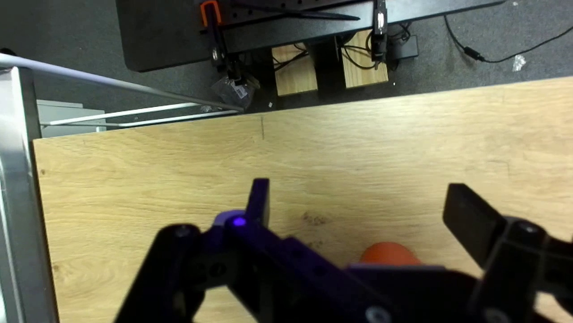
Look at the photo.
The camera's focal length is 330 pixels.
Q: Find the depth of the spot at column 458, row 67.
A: It's 121.9 cm away.
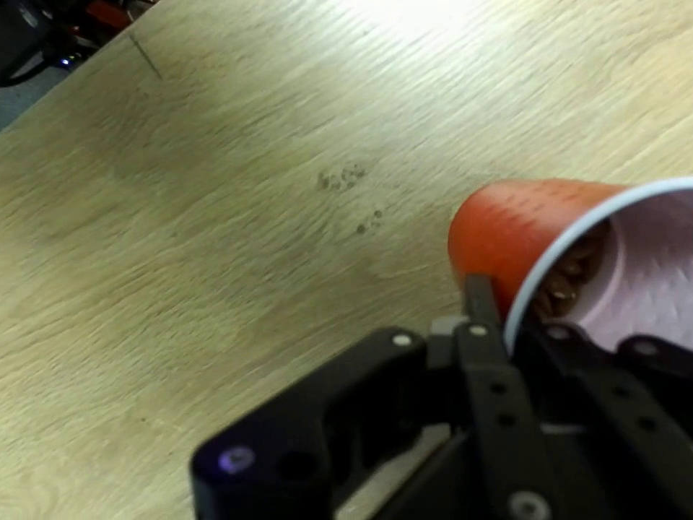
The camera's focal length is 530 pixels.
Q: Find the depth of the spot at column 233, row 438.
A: It's 9.3 cm away.
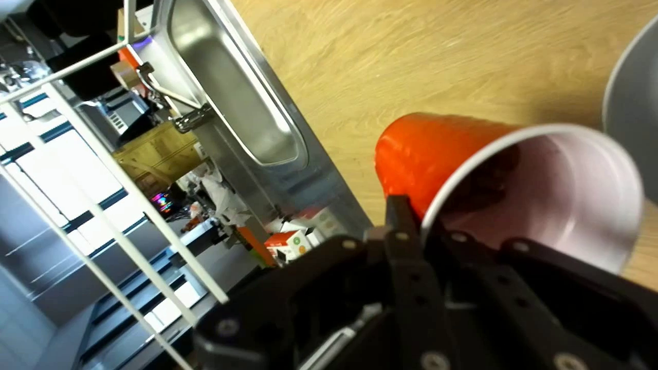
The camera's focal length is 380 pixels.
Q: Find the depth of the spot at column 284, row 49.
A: It's 59.8 cm away.
